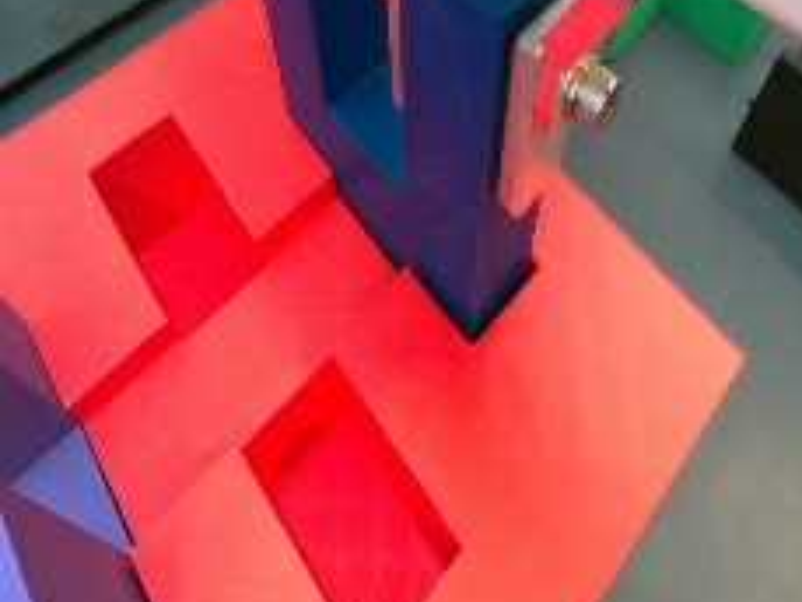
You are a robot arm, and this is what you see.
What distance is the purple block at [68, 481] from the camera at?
6.5 inches.
